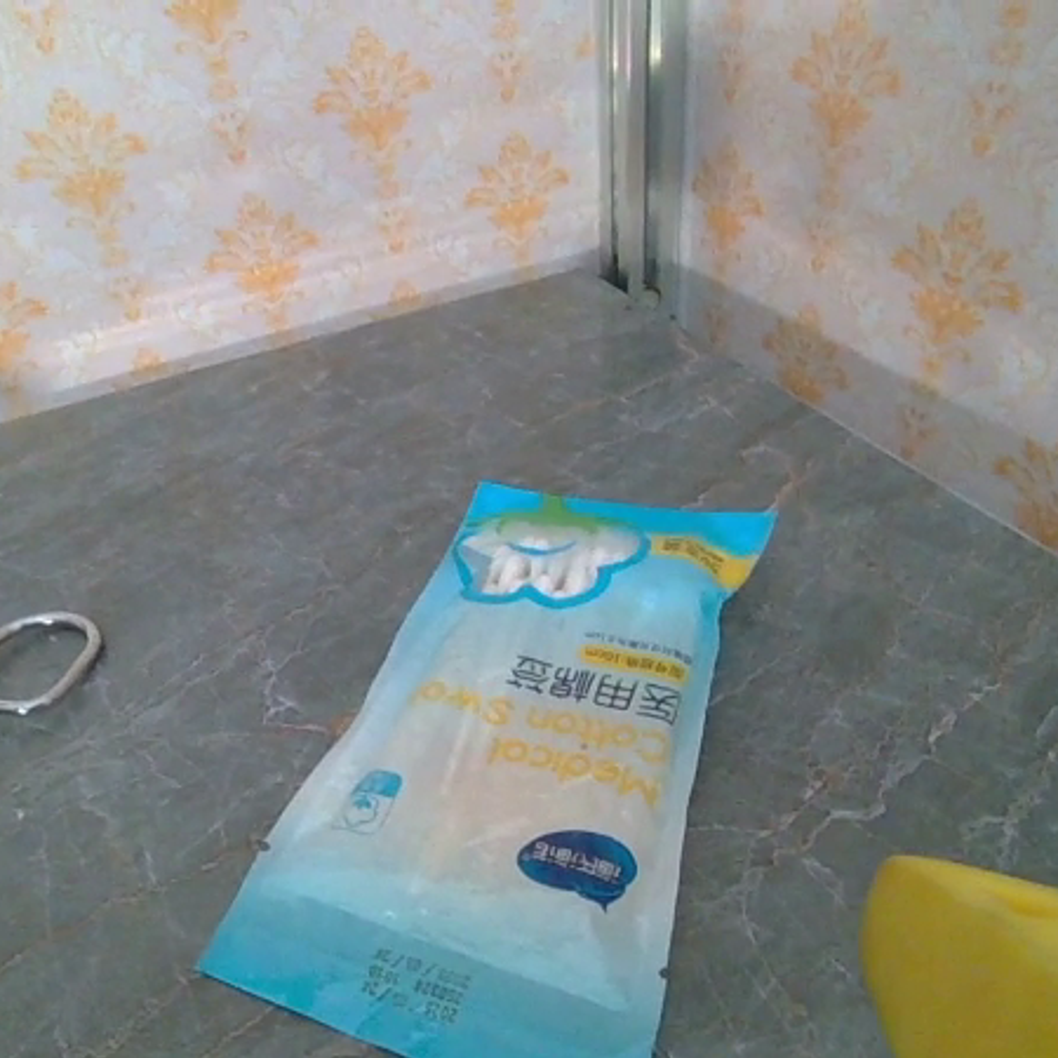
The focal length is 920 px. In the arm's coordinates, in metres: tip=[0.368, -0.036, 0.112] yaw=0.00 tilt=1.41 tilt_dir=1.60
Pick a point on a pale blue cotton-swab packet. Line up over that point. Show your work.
Pale blue cotton-swab packet: at (518, 779)
Where the gripper would land: below the image
Offset right in the image ≈ 0.014 m
Offset up in the image ≈ 0.086 m
Image right, in the arm's axes = (cos(yaw), sin(yaw)) = (cos(0.00), sin(0.00)) = (1.000, 0.000)
Image up, in the arm's axes = (-sin(yaw), cos(yaw)) = (0.000, 1.000)
Move = offset right × image right + offset up × image up = 0.014 × (1.000, 0.000) + 0.086 × (0.000, 1.000) = (0.014, 0.086) m
Target = tip + move = (0.368, -0.036) + (0.014, 0.086) = (0.382, 0.050) m
Length of the move = √(0.014² + 0.086²) = 0.087 m
Lined up already (within 0.02 m)? 0.087 ≥ 0.02, so no
